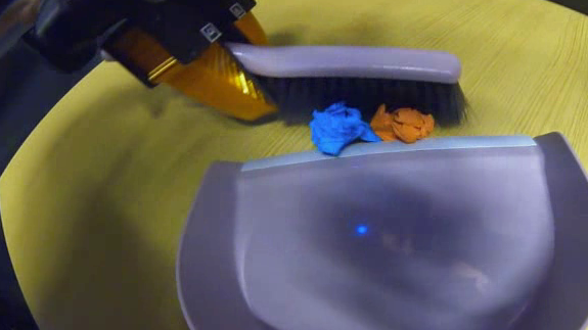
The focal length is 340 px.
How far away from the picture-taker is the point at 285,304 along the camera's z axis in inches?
6.08

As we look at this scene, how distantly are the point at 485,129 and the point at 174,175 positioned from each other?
24.0 centimetres

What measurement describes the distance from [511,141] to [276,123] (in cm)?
16.9

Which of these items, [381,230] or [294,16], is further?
[294,16]

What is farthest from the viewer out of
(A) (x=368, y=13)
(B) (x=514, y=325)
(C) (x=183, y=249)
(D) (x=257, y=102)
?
(A) (x=368, y=13)

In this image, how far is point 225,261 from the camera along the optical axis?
17.3 cm

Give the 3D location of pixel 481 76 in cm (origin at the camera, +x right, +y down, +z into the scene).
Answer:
(14.0, -9.1, 22.7)

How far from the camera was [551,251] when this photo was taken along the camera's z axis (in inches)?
4.64

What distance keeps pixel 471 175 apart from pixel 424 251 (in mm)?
54

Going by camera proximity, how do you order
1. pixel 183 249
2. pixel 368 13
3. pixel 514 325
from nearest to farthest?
pixel 514 325 < pixel 183 249 < pixel 368 13

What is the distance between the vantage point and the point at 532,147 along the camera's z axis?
0.491 ft

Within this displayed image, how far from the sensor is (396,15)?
31.8 centimetres

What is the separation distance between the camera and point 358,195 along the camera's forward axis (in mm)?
174

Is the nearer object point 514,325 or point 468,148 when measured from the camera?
point 514,325

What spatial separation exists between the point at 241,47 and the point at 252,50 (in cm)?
1.1

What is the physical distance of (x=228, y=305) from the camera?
0.495 feet

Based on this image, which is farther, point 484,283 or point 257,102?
point 257,102

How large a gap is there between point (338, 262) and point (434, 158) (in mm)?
81

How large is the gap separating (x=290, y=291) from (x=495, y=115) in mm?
188

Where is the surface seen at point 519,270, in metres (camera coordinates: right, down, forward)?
(0.107, 0.053, 0.121)

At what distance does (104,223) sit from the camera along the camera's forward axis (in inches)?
10.75

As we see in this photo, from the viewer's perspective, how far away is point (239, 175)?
20.8 cm

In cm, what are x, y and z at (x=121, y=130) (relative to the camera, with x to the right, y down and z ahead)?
(-20.9, -6.1, 35.6)
